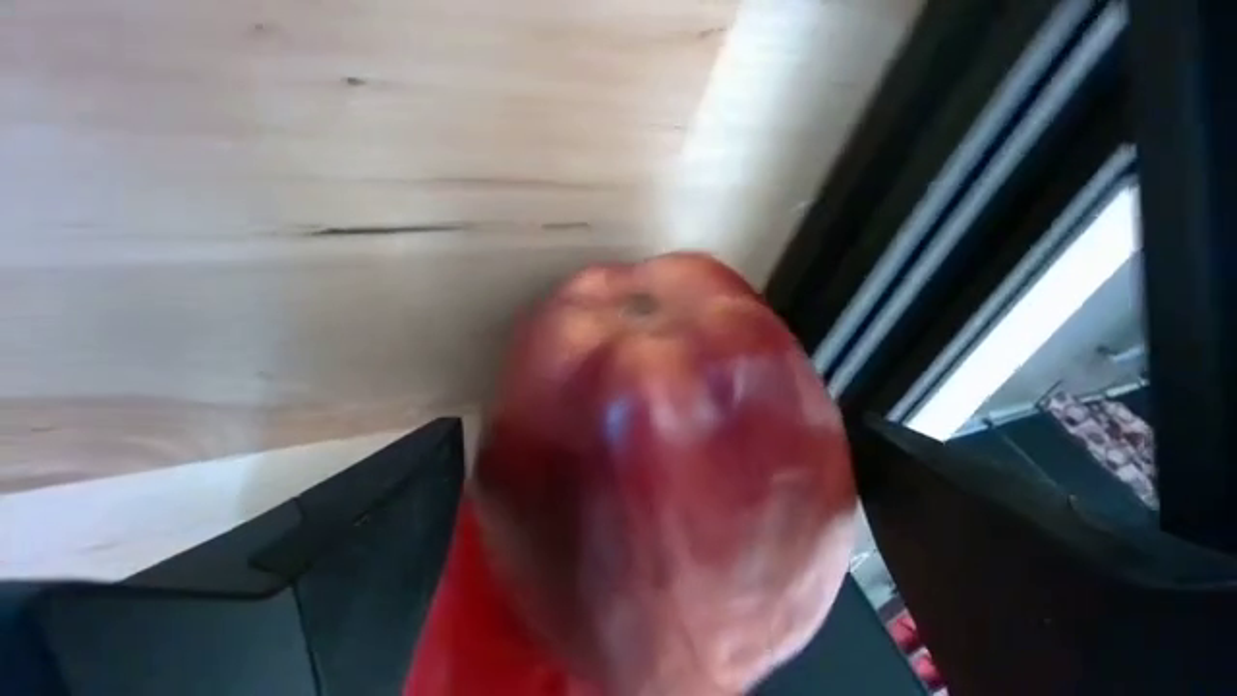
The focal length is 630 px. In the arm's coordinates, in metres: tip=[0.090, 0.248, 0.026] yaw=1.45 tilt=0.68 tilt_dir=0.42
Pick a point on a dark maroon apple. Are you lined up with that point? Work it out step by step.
Dark maroon apple: pixel (665, 482)
Spot straight below the gripper: (675, 457)
Offset right in the image ≈ -0.008 m
Offset up in the image ≈ 0.019 m (measured parallel to the ground, though from here the point appears below the landing spot)
Image right, in the arm's axes = (cos(yaw), sin(yaw)) = (cos(1.45), sin(1.45)) = (0.121, 0.993)
Image up, in the arm's axes = (-sin(yaw), cos(yaw)) = (-0.993, 0.121)
Move = offset right × image right + offset up × image up = -0.008 × (0.121, 0.993) + 0.019 × (-0.993, 0.121) = (-0.020, -0.006) m
Target = tip + move = (0.090, 0.248) + (-0.020, -0.006) = (0.070, 0.242) m
Length of the move = √((-0.020)² + (-0.006)²) = 0.021 m
Lined up (within 0.02 m)? 0.021 ≥ 0.02, so no
